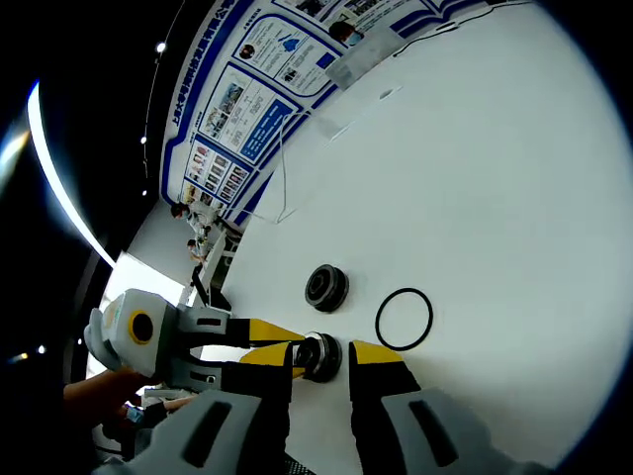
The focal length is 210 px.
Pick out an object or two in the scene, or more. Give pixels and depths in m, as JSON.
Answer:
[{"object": "wheel", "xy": [318, 357], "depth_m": 0.143}]

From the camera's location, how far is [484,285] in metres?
0.092

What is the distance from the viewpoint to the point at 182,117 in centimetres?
198.9

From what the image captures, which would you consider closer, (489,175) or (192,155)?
(489,175)

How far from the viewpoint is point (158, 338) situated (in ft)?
0.403

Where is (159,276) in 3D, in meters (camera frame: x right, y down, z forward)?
(-3.099, 0.603, 3.130)

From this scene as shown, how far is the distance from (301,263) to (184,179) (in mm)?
3801

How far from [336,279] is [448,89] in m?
0.305

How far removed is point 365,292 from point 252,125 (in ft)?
8.609

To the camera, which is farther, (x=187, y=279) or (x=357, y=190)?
(x=187, y=279)

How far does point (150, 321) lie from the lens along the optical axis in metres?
0.123

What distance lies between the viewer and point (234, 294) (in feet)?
1.651

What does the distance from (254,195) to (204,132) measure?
1325 millimetres

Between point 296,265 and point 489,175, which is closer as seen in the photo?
point 489,175

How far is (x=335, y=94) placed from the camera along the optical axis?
68.09 inches

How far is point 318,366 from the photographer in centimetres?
13.9

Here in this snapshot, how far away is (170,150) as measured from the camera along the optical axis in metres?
2.472

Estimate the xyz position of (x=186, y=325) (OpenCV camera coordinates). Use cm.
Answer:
(-12.4, 7.4, 15.5)
